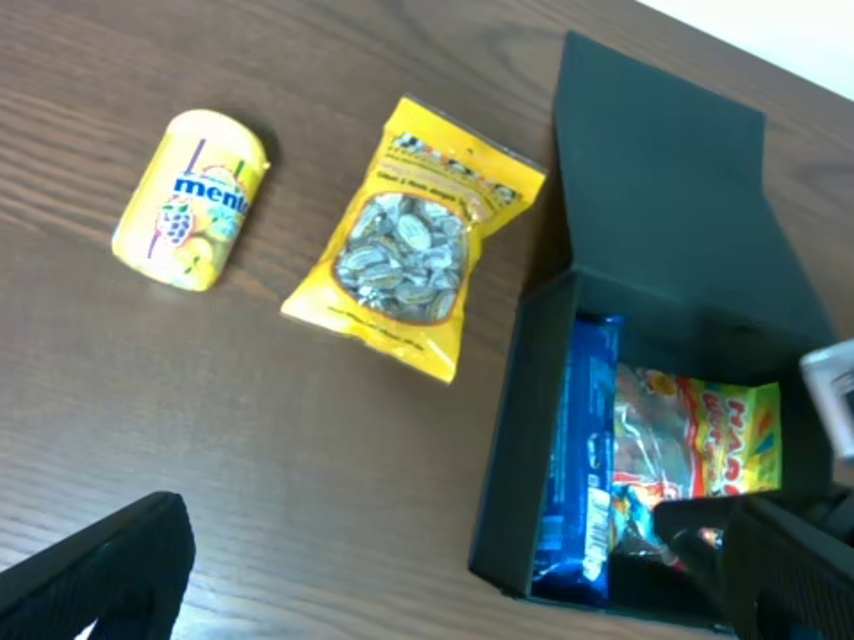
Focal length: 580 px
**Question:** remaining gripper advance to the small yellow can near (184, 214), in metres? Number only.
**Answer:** 0.224

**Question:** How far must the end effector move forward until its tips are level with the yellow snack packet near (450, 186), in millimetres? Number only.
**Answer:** 298

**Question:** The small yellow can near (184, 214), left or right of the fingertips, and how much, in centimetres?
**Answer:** 14.0 left

